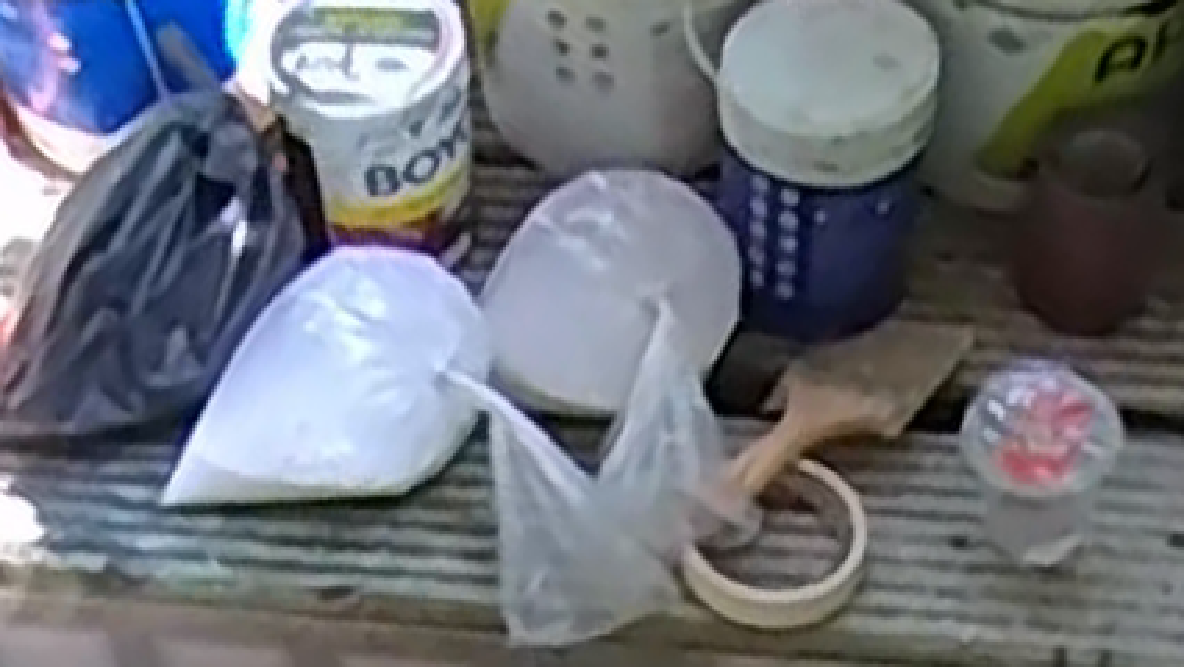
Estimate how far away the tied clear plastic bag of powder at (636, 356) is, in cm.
109.5
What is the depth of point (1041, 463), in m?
1.04
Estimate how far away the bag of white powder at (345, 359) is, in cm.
111.2
